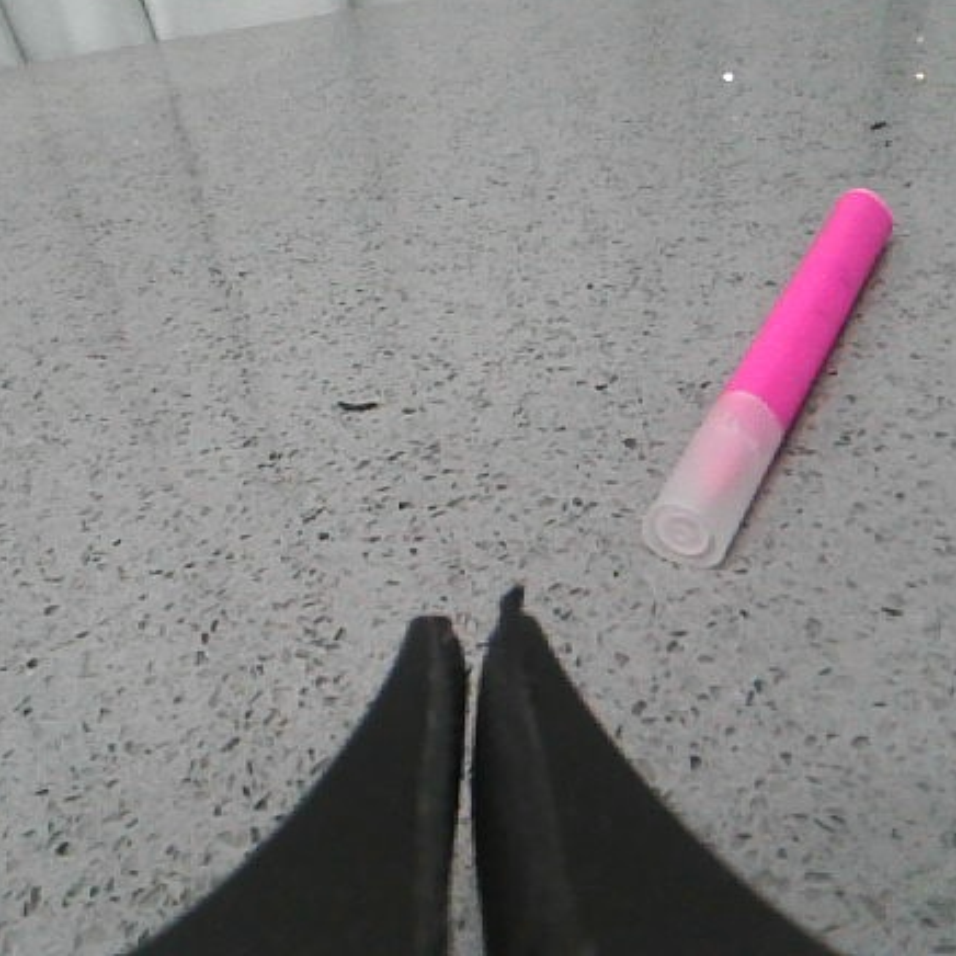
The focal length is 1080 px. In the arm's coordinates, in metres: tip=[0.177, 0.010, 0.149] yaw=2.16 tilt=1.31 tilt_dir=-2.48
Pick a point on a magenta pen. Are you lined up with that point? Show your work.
Magenta pen: pixel (779, 371)
Where the gripper would land if it went straight down: (545, 927)
Offset right in the picture ≈ 0.055 m
Offset up in the picture ≈ 0.108 m
Picture right, in the arm's axes = (cos(yaw), sin(yaw)) = (cos(2.16), sin(2.16)) = (-0.556, 0.831)
Picture up, in the arm's axes = (-sin(yaw), cos(yaw)) = (-0.831, -0.556)
Move = offset right × picture right + offset up × picture up = 0.055 × (-0.556, 0.831) + 0.108 × (-0.831, -0.556) = (-0.120, -0.014) m
Goal = tip + move = (0.177, 0.010) + (-0.120, -0.014) = (0.057, -0.004) m
Length of the move = √((-0.120)² + (-0.014)²) = 0.121 m
Lined up (within 0.02 m)? 0.121 ≥ 0.02, so no
